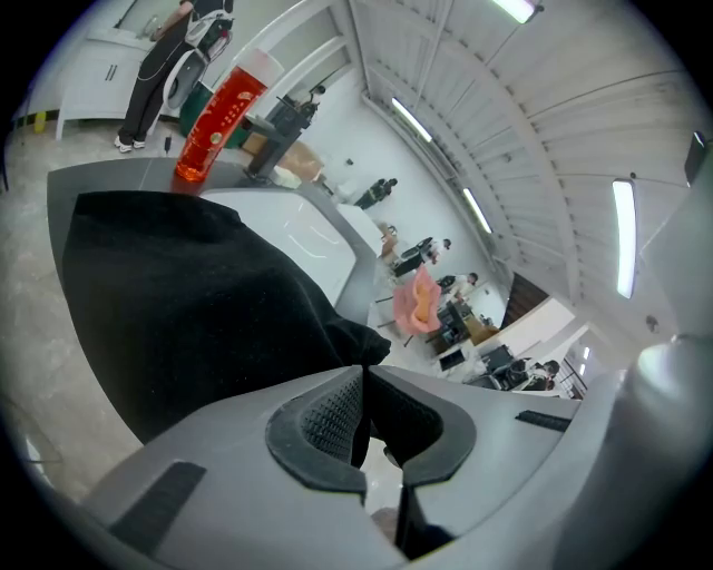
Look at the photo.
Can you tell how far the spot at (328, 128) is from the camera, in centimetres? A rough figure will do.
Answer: Roughly 348 centimetres.
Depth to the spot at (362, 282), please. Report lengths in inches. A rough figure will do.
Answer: Roughly 19 inches.
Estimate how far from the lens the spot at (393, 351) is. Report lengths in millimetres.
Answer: Roughly 2027 millimetres.
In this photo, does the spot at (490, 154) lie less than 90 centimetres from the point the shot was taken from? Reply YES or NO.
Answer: NO.
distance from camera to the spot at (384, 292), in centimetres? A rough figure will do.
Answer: Roughly 304 centimetres.
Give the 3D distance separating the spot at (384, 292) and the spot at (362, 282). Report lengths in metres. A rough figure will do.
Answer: Roughly 2.60 metres.
